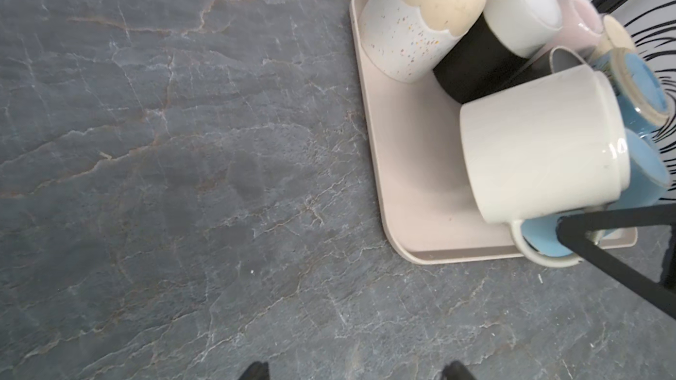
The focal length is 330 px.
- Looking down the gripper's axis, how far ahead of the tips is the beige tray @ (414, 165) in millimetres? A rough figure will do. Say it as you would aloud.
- Two hundred thirteen millimetres
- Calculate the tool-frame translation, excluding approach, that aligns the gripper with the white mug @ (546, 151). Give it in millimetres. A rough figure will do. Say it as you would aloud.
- Right: one hundred eleven millimetres, up: twenty-two millimetres
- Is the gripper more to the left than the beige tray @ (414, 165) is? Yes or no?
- Yes
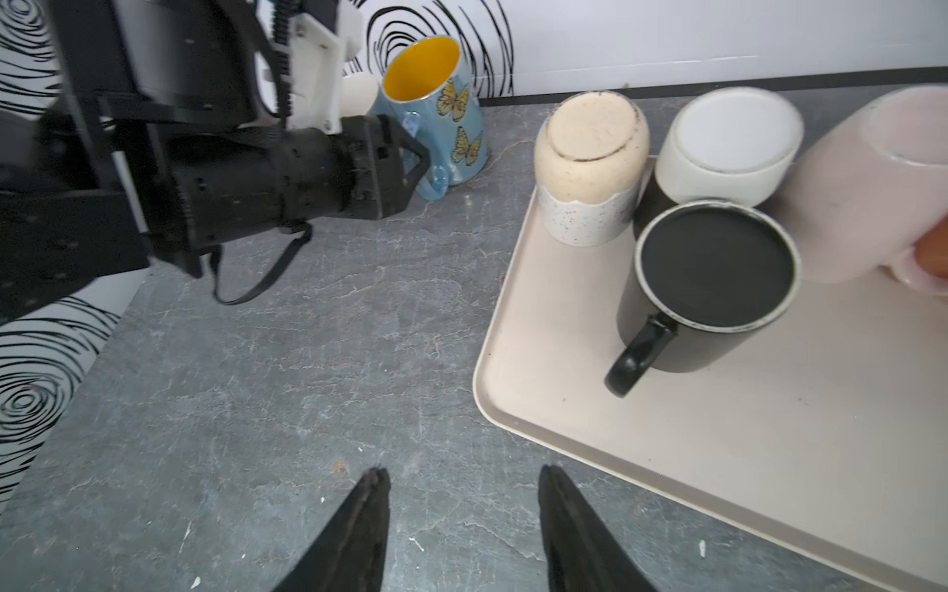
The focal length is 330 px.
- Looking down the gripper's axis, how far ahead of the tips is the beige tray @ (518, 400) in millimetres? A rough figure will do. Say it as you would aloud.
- One hundred fifty-four millimetres
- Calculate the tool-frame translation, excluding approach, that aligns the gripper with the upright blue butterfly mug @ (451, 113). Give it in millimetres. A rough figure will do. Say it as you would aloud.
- Left: seven millimetres, up: ninety millimetres
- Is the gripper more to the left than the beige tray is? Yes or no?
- Yes
